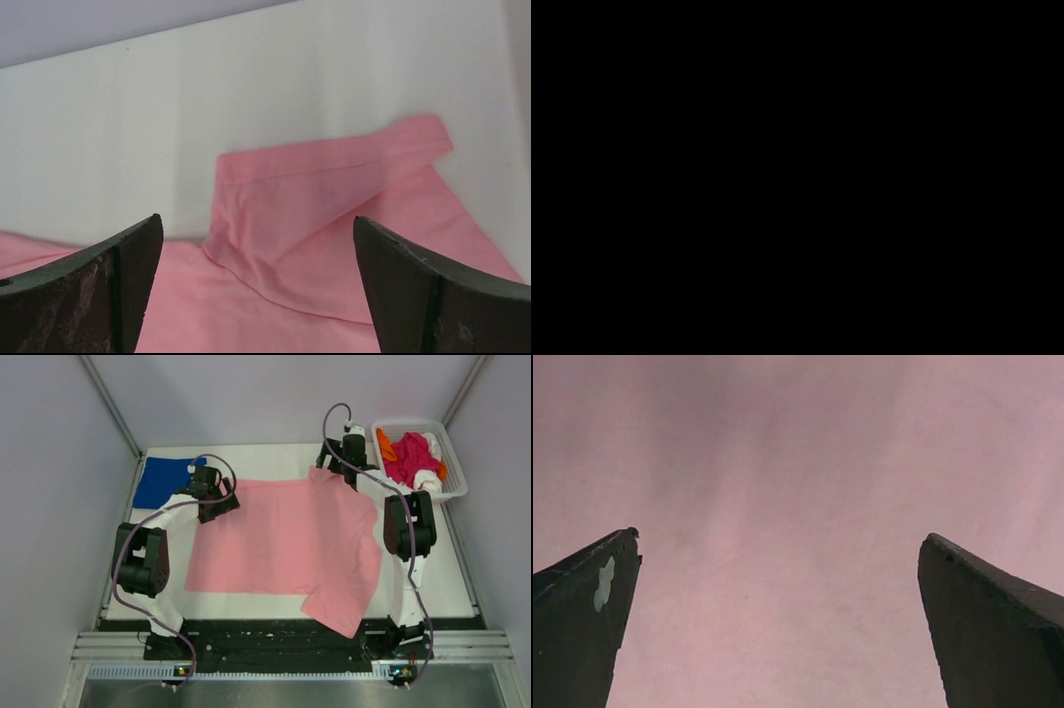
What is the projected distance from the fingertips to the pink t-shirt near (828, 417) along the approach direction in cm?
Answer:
7.1 cm.
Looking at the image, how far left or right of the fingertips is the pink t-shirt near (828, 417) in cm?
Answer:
2.3 cm to the right.
